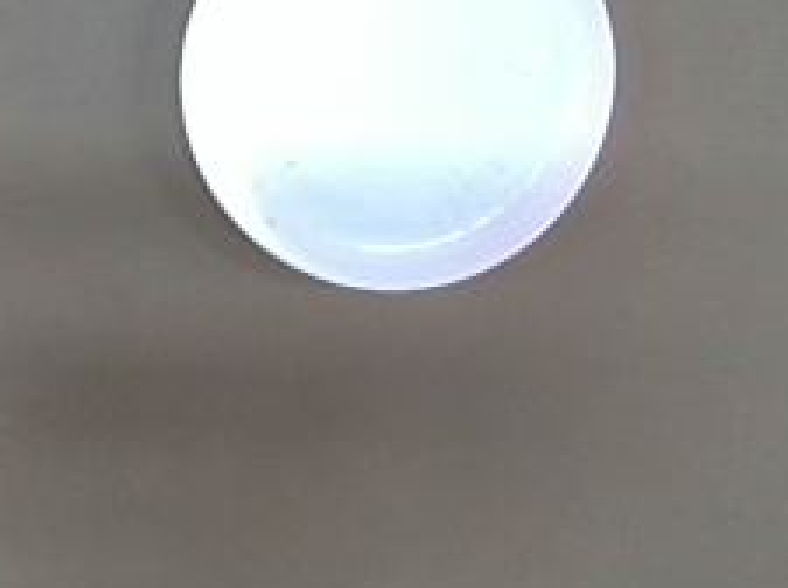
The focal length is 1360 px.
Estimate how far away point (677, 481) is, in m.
0.633
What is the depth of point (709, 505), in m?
0.635
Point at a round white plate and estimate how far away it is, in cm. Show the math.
Location: (401, 47)
Edges: (183, 75), (614, 75)
Span in pixels = 614 - 183 = 431 px
True span: about 18.5 cm
Depth = focal length * true span / span in pixels = 1360 * 18.5 / 431 = 58.4 cm
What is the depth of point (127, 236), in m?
0.609
